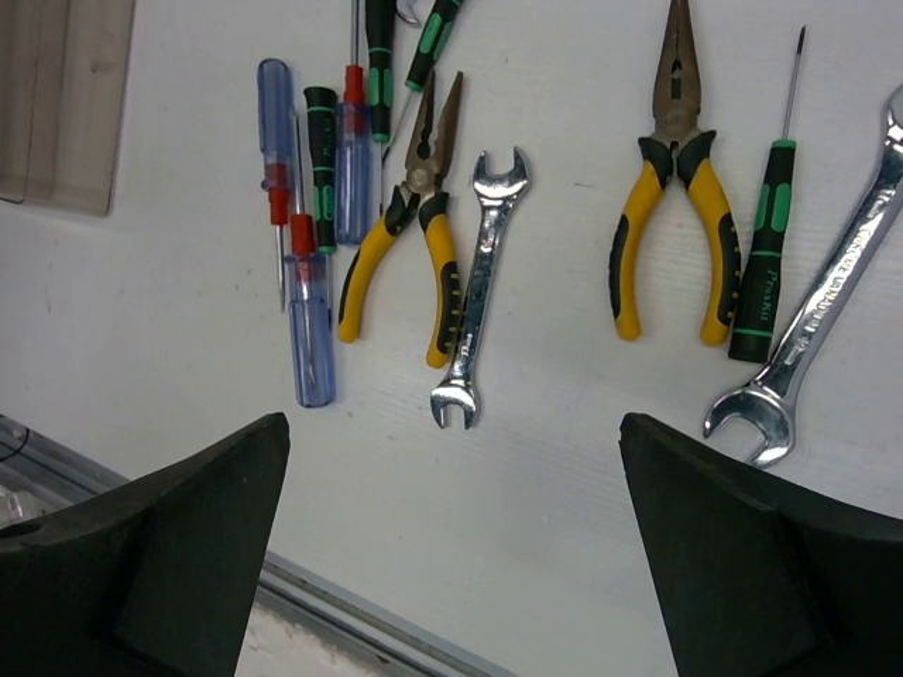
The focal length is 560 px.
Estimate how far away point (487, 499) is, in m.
0.313
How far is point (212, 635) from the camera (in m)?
0.104
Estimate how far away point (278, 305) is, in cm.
36.7
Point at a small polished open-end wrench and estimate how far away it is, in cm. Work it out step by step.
Pixel: (473, 296)
Endpoints: (457, 404), (501, 174)
Size in pixels = √((501 - 457)² + (404 - 174)²) = 234 px
Actual size ≈ 12.8 cm
Distance = focal length × actual size / size in pixels = 560 × 12.8 / 234 = 30.6 cm
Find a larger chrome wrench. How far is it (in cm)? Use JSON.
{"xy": [833, 296], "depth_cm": 23.7}
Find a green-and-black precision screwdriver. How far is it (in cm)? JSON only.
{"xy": [762, 268], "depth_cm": 23.9}
